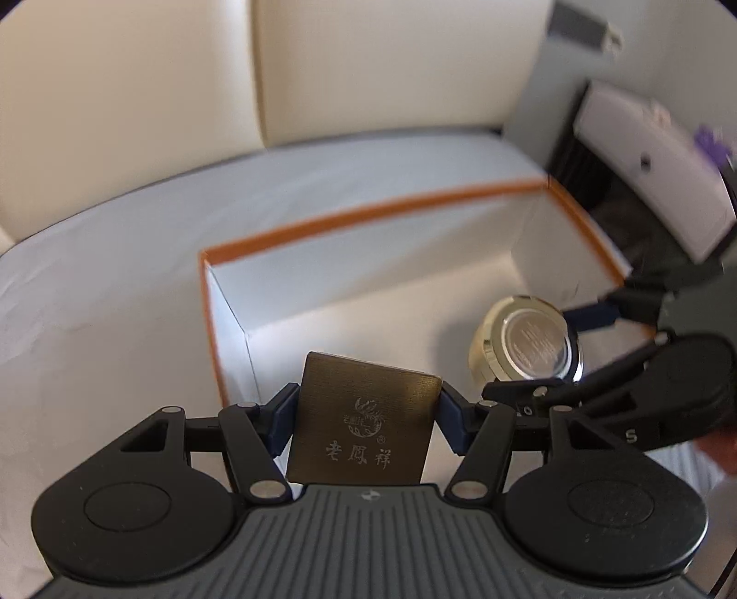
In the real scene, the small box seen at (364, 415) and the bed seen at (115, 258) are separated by 381 mm, point to point.
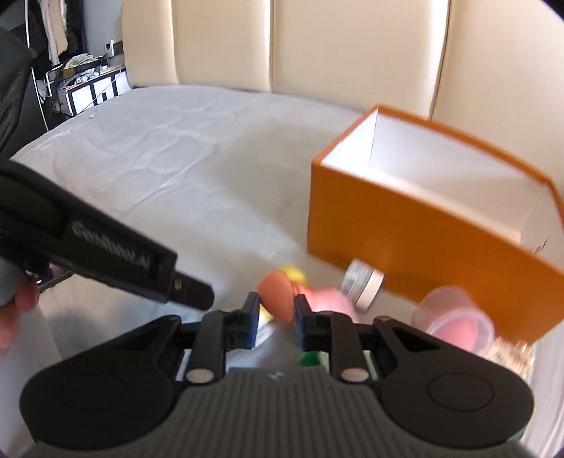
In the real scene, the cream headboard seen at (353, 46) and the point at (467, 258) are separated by 586 mm, point to point.
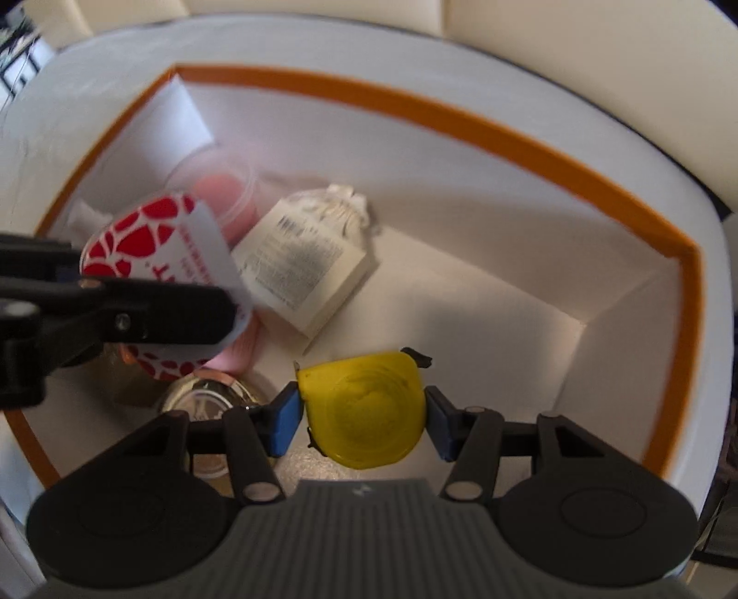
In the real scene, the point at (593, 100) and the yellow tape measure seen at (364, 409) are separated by 394 mm, point to point.
